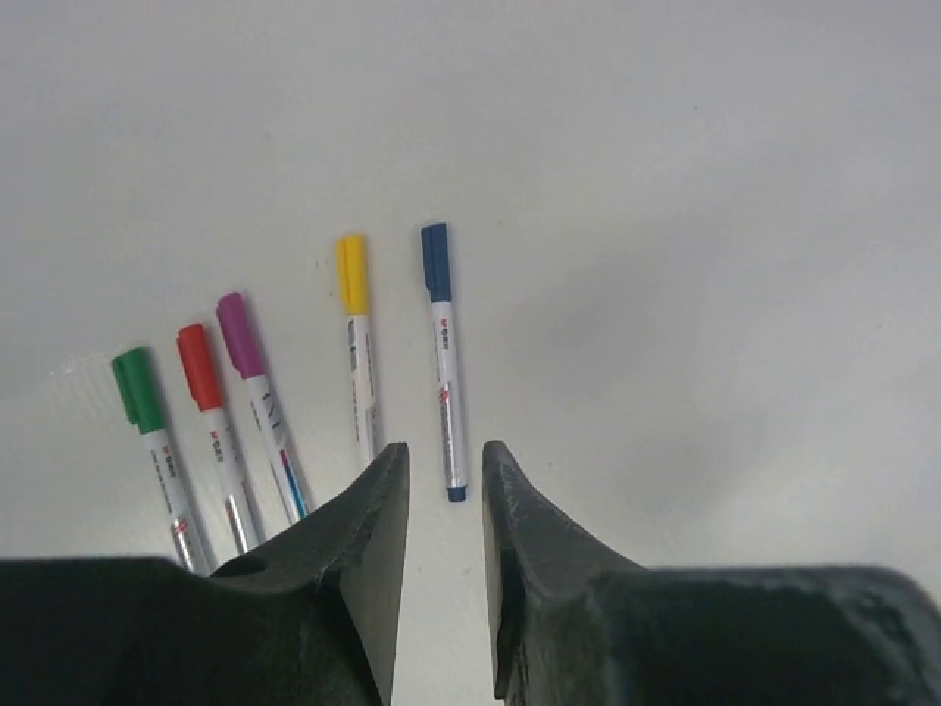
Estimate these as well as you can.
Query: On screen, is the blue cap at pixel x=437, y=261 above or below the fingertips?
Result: above
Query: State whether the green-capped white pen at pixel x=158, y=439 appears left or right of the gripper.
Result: left
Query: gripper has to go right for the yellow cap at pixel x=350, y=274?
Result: nope
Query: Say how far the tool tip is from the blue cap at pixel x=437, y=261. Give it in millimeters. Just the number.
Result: 160
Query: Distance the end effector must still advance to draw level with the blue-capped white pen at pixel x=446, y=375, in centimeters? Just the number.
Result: 11.0
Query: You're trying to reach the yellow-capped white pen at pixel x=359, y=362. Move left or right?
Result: left
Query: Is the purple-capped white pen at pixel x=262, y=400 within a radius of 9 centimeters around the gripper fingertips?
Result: nope
